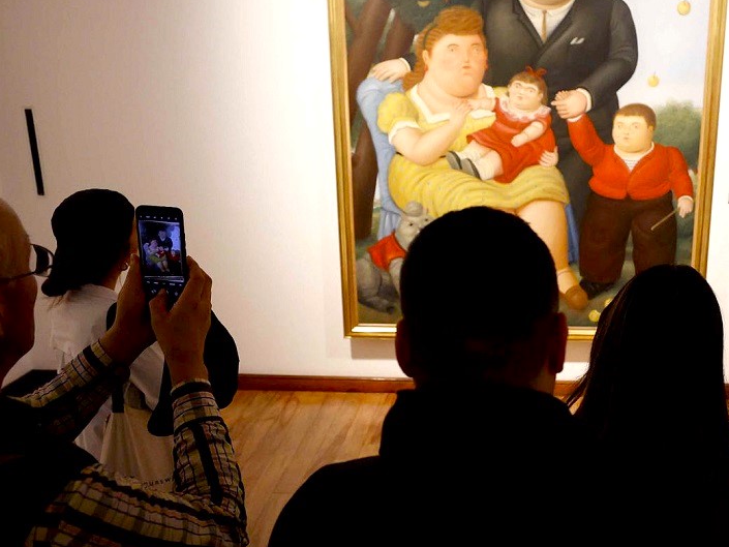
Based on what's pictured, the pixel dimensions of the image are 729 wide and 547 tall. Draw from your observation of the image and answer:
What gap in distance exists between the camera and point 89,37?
3083mm

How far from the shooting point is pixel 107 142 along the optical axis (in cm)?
321

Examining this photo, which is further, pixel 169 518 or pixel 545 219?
pixel 545 219

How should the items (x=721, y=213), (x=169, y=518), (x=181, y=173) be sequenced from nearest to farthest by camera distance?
(x=169, y=518) → (x=721, y=213) → (x=181, y=173)

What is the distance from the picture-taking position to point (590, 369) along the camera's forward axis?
3.50 feet

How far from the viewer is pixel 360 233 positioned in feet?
10.1

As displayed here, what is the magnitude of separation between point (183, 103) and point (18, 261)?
2.34 meters

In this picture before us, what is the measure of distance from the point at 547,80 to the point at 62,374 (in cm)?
219

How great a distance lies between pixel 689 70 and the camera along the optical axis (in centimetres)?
252

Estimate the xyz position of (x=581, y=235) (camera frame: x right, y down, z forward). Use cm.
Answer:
(101, -18, 284)

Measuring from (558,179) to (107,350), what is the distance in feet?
6.95

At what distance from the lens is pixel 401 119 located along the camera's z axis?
9.34 ft

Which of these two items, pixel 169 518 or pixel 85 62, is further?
pixel 85 62

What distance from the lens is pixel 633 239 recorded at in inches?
110

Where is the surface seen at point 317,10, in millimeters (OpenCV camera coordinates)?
(-184, -1133, 2824)

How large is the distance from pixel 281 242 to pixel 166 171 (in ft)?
1.99

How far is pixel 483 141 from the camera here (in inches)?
110

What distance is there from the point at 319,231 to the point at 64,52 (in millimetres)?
1353

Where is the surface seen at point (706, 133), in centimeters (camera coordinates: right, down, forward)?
(148, -61, 257)

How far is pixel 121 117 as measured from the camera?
315cm

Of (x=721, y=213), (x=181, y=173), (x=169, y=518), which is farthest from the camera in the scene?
(x=181, y=173)

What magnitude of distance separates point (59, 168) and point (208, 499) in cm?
280

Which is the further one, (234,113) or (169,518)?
(234,113)
